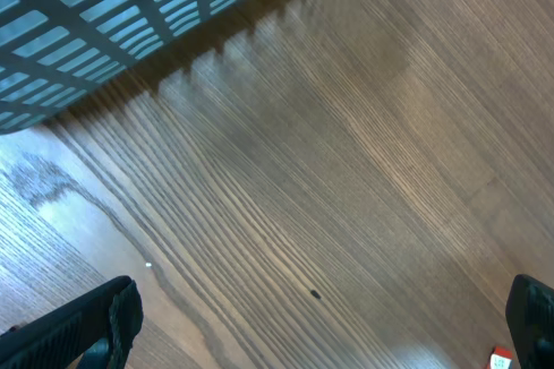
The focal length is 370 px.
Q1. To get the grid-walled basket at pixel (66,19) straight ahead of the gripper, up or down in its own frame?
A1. up

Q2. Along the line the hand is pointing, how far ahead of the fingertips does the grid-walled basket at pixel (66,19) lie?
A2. 122 millimeters

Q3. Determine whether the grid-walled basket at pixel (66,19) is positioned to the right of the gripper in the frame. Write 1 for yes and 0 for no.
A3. 0

